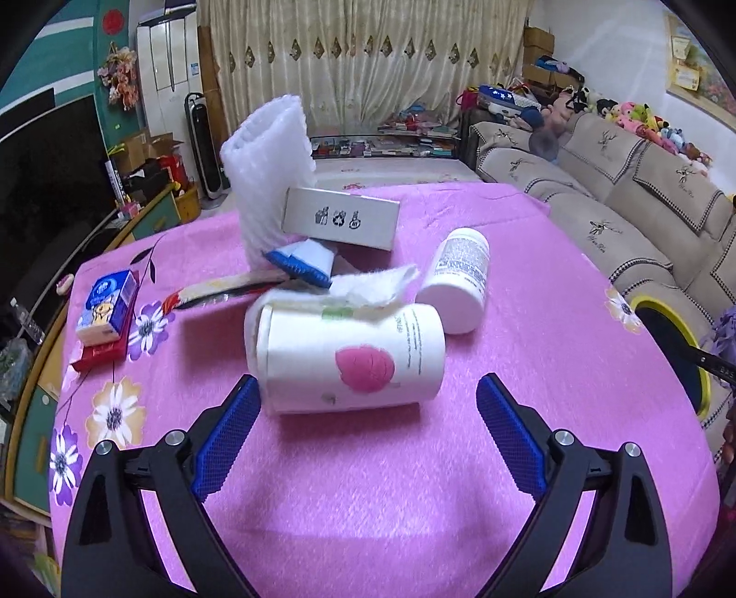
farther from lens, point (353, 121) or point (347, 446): Point (353, 121)
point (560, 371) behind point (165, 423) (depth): 3.0 centimeters
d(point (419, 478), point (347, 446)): 4.3 centimeters
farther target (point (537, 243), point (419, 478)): Point (537, 243)
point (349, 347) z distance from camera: 11.7 centimeters
